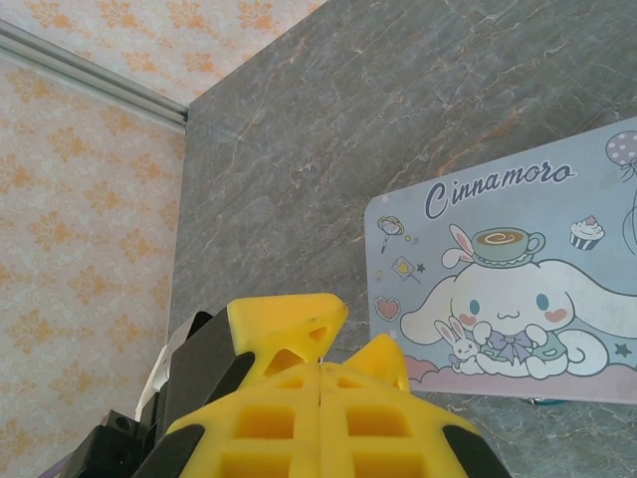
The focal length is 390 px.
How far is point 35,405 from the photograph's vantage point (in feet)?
1.701

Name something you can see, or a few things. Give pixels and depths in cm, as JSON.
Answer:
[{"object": "tin", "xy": [518, 299], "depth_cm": 20.3}]

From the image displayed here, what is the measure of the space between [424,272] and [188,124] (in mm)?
569

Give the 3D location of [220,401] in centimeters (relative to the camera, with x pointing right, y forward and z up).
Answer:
(-1.9, 7.2, -3.1)

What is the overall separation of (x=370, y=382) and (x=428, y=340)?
16.5 cm

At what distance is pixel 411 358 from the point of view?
237mm

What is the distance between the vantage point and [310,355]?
12.2 centimetres

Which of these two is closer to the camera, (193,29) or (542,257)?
(542,257)

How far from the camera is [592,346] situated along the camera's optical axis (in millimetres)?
178

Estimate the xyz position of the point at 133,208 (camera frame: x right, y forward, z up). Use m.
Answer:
(-0.322, 0.660, 0.046)

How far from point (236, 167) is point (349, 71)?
0.210 m

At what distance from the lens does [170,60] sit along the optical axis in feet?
1.999

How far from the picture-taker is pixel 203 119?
64.3 centimetres

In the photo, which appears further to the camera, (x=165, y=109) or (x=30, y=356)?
(x=165, y=109)

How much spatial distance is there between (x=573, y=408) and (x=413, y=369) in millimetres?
104

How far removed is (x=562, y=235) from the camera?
19.4 centimetres

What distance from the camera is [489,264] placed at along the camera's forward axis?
0.710 feet

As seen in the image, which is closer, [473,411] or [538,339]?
[538,339]
